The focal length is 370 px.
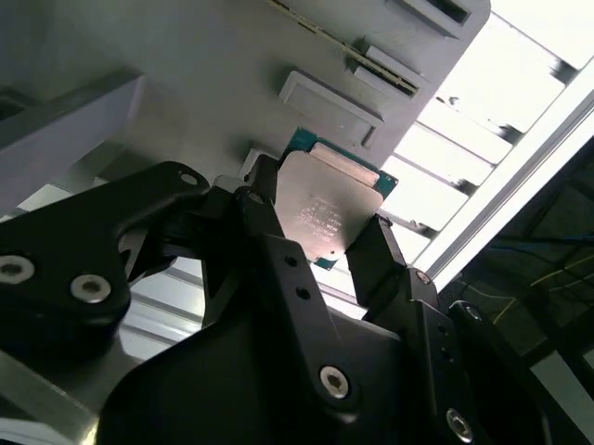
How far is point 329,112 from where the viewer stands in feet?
0.638

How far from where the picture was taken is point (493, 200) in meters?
0.242

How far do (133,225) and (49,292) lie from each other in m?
0.026

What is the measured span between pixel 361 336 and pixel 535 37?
196 millimetres

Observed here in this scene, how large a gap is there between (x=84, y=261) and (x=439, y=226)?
233mm

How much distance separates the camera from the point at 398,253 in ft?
0.435

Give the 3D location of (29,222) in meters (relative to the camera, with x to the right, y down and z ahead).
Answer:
(-0.049, 0.000, 0.067)

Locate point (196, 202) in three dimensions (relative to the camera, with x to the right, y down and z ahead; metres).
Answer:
(-0.028, -0.005, 0.102)

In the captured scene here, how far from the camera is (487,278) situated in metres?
1.306

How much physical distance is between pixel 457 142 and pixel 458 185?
3.1 cm

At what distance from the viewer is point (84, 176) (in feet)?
0.761

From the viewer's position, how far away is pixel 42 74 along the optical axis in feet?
0.652

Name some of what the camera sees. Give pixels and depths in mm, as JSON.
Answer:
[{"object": "cpu", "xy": [327, 203], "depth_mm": 143}]

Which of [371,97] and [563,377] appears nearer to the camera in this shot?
[371,97]

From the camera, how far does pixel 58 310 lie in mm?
55

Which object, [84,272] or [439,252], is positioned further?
[439,252]

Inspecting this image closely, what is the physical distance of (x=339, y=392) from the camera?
0.200ft

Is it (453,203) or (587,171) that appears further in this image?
(587,171)
